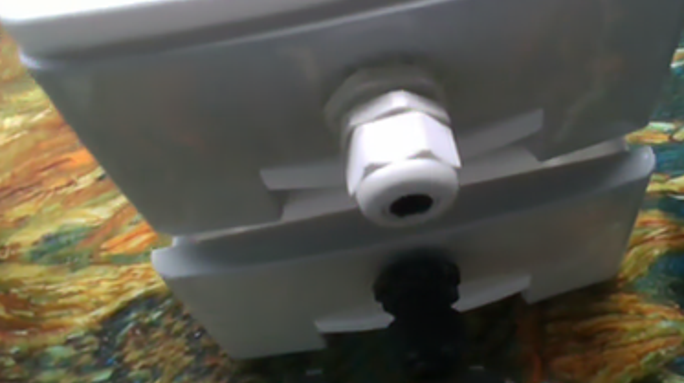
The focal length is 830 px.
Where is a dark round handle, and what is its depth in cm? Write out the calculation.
Position in the image: (417, 286)
Endpoints: (391, 329), (458, 299)
Size in pixels = sqrt((458 - 391)^2 + (329 - 299)^2) = 73 px
True size ≈ 2.5 cm
Depth = focal length * true size / size in pixels = 830 * 2.5 / 73 = 28.4 cm
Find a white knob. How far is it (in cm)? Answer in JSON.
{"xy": [402, 175], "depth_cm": 19.4}
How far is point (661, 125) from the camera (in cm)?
39.2
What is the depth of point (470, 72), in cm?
22.0
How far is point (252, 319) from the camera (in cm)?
30.8
